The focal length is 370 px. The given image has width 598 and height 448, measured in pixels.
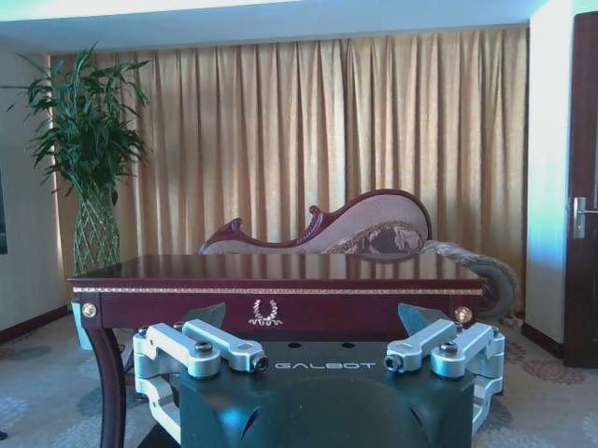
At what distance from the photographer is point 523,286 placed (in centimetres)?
292.2

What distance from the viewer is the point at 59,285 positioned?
3335mm

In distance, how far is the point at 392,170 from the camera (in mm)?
3099

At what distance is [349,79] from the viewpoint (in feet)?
10.066

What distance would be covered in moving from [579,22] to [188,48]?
2775 millimetres

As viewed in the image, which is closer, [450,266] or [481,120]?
[450,266]

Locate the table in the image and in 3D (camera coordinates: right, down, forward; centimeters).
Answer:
[280, 271], at (-4.5, 13.8, 113.2)

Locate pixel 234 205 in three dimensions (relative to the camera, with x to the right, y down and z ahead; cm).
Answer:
(-52.9, -18.2, 321.3)

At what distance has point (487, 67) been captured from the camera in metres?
2.972

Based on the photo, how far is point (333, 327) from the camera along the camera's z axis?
101.6 centimetres

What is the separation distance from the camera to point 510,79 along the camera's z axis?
2961mm

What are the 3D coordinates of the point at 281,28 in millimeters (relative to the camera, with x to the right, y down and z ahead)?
(-101, -1461, 2676)

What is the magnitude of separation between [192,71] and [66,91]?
1.051 meters

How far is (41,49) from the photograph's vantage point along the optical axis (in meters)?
2.944

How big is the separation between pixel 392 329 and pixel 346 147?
229.3 cm

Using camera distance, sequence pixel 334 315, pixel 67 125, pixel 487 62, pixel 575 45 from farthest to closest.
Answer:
pixel 487 62, pixel 67 125, pixel 575 45, pixel 334 315

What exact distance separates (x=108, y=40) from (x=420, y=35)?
8.131 ft

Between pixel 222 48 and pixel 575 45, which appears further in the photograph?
pixel 222 48
